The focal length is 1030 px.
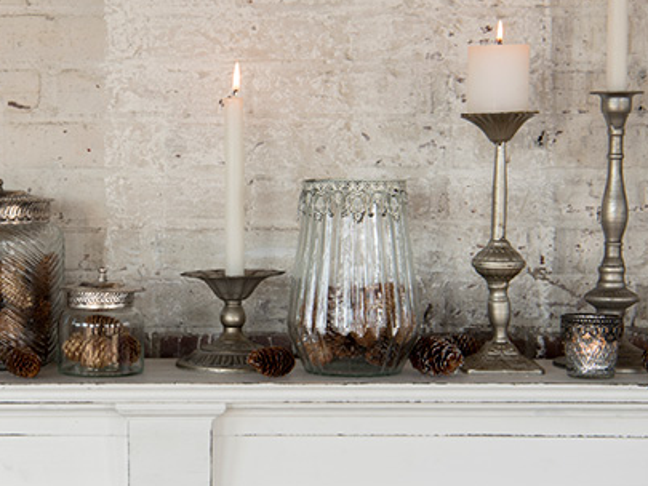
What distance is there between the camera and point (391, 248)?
119 centimetres

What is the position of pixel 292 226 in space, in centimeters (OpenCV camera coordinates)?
(-4, -2, 133)

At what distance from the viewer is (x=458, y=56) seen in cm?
133

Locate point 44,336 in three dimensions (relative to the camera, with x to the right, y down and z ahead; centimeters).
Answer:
(-33, 11, 121)

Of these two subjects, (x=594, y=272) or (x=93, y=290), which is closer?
(x=93, y=290)

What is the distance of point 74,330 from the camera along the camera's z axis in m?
1.16

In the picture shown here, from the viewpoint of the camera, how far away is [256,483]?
3.94 feet

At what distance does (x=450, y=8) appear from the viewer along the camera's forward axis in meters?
1.33

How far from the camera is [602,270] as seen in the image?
4.20 feet

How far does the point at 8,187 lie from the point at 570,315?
0.71 metres

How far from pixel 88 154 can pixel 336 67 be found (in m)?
0.34

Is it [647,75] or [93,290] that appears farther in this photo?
[647,75]

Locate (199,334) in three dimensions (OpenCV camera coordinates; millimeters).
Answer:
(-162, 119, 1331)

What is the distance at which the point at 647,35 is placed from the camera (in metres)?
1.35

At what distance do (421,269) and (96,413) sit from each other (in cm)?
45

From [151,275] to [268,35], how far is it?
0.34m

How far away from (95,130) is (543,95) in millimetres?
577

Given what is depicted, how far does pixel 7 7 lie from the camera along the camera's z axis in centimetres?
128

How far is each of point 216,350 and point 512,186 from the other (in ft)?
1.44

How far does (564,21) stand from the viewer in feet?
4.40
